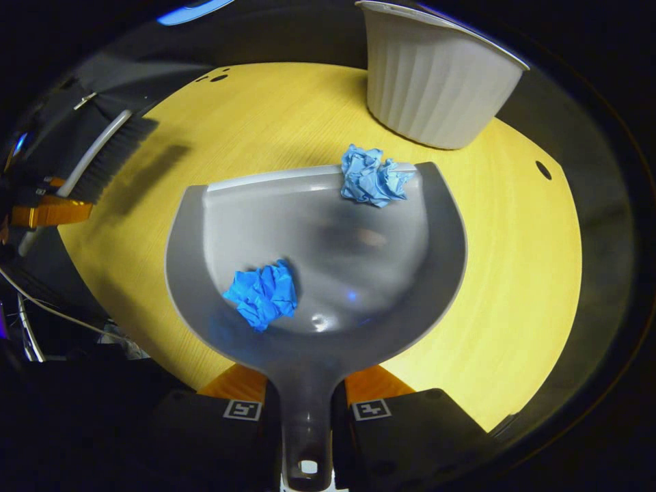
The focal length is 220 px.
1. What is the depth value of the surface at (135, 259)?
17.7 cm
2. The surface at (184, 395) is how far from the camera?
5.3 cm
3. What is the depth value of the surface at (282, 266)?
14.6 cm
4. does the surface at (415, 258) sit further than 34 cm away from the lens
no
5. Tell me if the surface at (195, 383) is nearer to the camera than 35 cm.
yes
